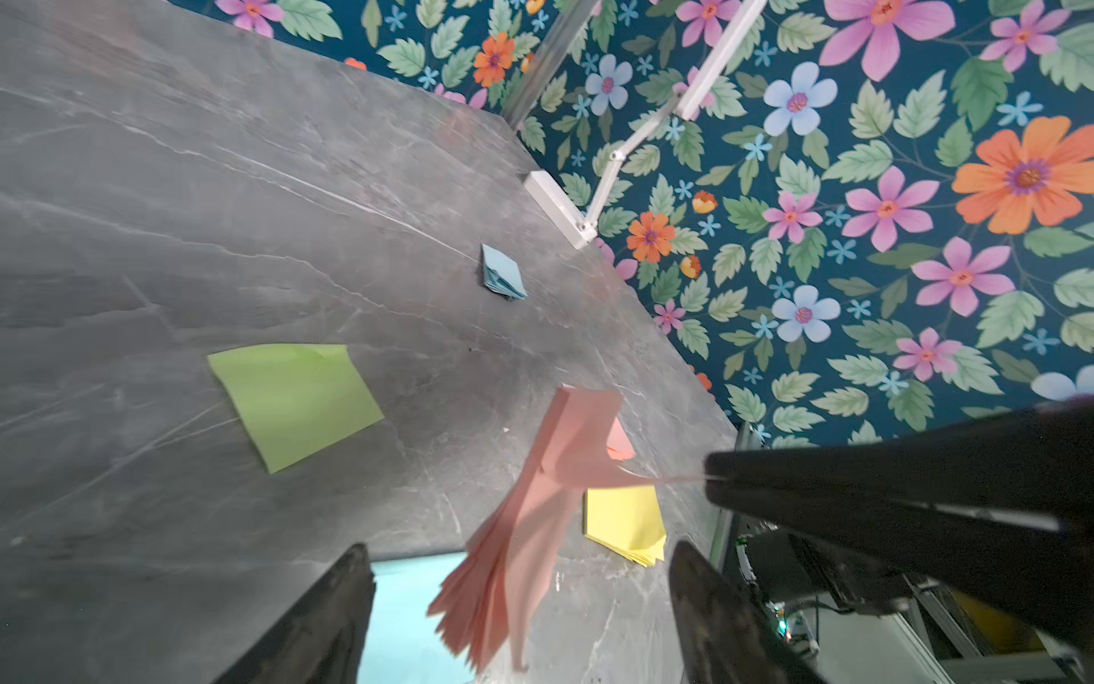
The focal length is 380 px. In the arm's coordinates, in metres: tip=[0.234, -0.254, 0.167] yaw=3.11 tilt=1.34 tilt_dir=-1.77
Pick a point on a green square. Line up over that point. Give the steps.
Green square: pixel (302, 397)
Spot straight below the gripper: (335, 665)
Gap right in the picture ≈ -0.065 m
Gap up in the picture ≈ 0.118 m
Picture right, in the arm's axes = (cos(yaw), sin(yaw)) = (cos(3.11), sin(3.11)) = (-1.000, 0.032)
Picture up, in the arm's axes = (-sin(yaw), cos(yaw)) = (-0.032, -1.000)
Move = gap right × picture right + gap up × picture up = -0.065 × (-1.000, 0.032) + 0.118 × (-0.032, -1.000) = (0.061, -0.120) m
Target = tip + move = (0.234, -0.254) + (0.061, -0.120) = (0.295, -0.374) m
Distance to move = √(0.061² + (-0.120)²) = 0.135 m
Lined up to begin with (within 0.02 m)? 0.135 ≥ 0.02, so no
